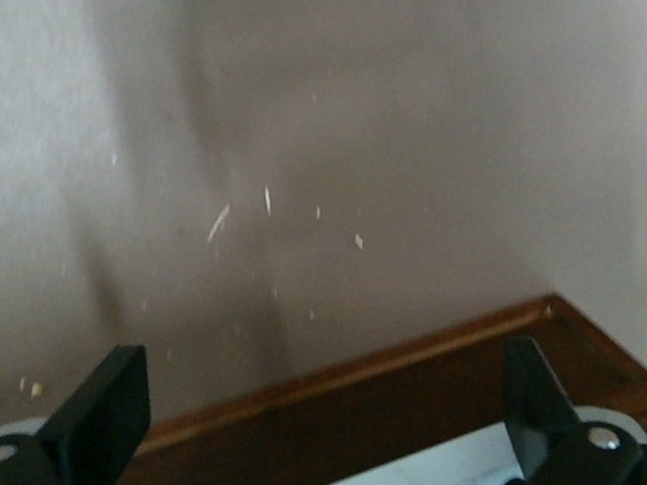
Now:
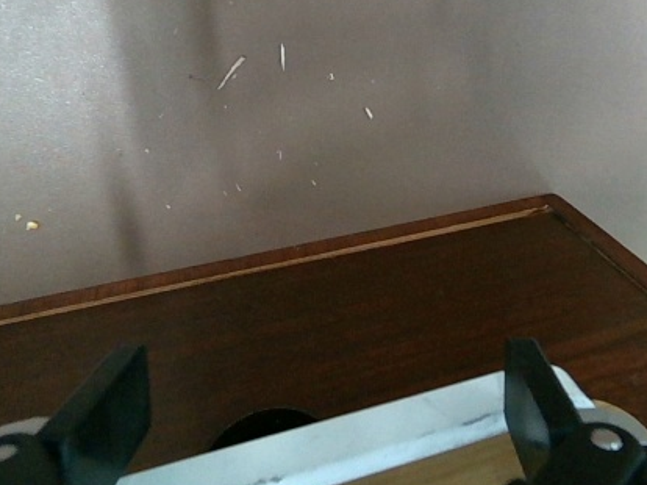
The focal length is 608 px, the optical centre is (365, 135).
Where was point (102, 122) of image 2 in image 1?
[98, 284]
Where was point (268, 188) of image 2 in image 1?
[266, 324]
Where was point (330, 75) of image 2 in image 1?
[317, 211]
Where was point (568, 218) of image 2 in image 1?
[571, 323]
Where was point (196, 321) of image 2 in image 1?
[202, 475]
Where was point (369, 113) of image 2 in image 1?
[359, 241]
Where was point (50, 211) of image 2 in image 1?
[54, 374]
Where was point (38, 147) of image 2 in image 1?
[38, 315]
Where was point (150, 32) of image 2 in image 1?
[137, 194]
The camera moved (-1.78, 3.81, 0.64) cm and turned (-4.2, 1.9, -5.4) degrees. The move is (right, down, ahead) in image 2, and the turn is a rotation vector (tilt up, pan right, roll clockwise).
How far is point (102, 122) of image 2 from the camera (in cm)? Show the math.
Same point in image 1: (98, 284)
Lens distortion: small
Without the rotation = (98, 284) rotated by (4.2, -1.9, 5.4) degrees = (67, 213)
Parallax in y = 213 − 122 = 91 px
Pixels from centre = 213 − 135 = 78 px
Depth = (focal length × move down − pixels from centre × move ahead) ÷ parallax = (608 × 3.81 − 78 × 0.64) ÷ 91 = (2316.48 − 49.92) ÷ 91 = 2266.56 ÷ 91 = 24.9 cm
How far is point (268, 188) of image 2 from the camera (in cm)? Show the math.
Same point in image 1: (266, 324)
Lens distortion: small
Without the rotation = (266, 324) rotated by (4.2, -1.9, 5.4) degrees = (232, 266)
Parallax in y = 266 − 188 = 78 px
Pixels from centre = 266 − 135 = 131 px
Depth = (focal length × move down − pixels from centre × move ahead) ÷ parallax = (608 × 3.81 − 131 × 0.64) ÷ 78 = (2316.48 − 83.84) ÷ 78 = 2232.64 ÷ 78 = 28.6 cm
